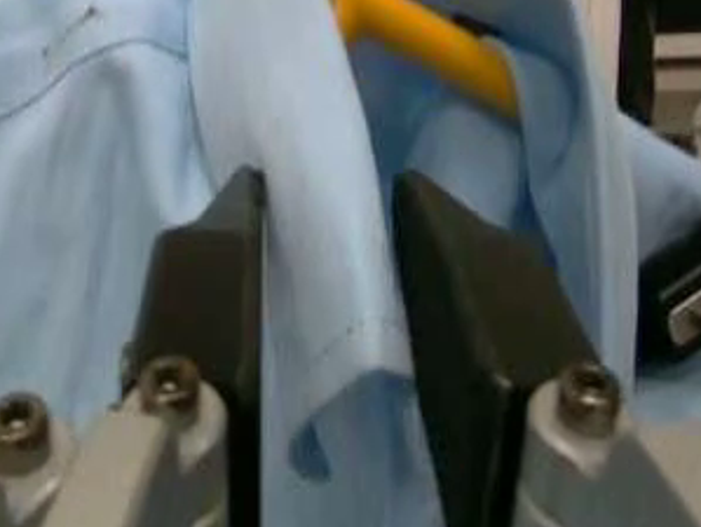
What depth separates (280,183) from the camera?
142 mm

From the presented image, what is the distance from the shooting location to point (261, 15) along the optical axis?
0.499 ft

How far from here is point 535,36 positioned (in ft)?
0.617

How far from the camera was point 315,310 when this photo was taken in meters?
0.133

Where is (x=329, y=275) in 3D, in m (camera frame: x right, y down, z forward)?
(-0.004, 0.001, 0.132)

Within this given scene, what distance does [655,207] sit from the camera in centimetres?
24.7

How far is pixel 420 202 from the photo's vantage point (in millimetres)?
130

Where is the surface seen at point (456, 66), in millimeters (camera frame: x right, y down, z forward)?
(25, -36, 187)

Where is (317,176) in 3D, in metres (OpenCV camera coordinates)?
(-0.006, -0.012, 0.136)

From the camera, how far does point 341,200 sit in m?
0.133

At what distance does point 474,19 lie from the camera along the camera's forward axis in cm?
19.3

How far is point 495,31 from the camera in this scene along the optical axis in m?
0.193
